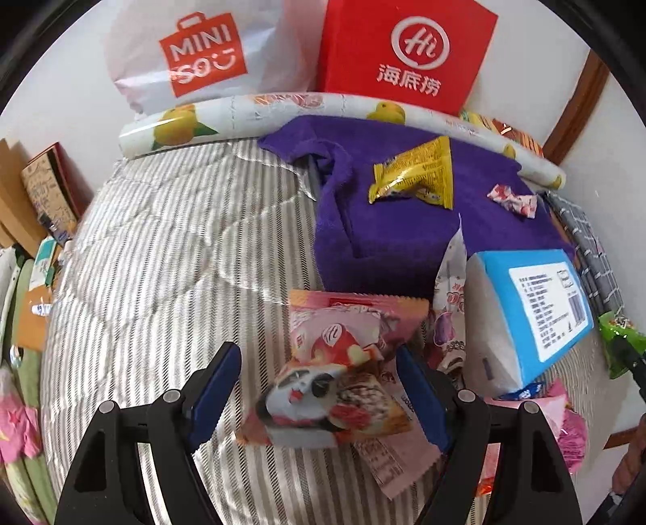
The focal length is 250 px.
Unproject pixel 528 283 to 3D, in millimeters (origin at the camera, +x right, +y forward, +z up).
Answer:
(138, 120, -2)

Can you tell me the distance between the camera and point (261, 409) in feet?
0.31

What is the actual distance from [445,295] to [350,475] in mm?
117

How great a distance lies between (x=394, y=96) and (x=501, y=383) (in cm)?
35.5

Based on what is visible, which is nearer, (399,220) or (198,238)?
(198,238)

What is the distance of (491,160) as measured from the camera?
0.919ft

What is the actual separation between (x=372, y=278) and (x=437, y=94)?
0.33 m

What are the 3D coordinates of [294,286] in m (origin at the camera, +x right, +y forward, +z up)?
(-0.016, 0.167, -0.004)

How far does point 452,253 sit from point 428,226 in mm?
91

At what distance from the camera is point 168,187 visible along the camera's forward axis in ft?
0.67

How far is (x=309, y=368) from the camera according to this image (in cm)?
9.7

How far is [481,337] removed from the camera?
126 millimetres

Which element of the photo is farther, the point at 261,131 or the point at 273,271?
the point at 261,131

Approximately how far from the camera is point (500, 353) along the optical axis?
10.9 cm

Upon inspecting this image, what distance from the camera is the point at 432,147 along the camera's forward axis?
17.8 cm

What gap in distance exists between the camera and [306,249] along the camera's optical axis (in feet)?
0.60

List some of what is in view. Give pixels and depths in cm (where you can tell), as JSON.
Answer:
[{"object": "pink snack packet", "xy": [347, 364], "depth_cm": 9.8}, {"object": "small red-and-white candy", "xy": [513, 200], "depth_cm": 23.7}, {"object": "purple towel", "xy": [404, 226], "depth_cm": 20.1}, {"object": "blue tissue pack", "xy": [537, 311]}, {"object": "striped bedding", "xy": [162, 263], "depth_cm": 16.3}, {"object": "yellow packet", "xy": [416, 174], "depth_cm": 18.5}]

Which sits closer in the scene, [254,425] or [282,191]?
[254,425]
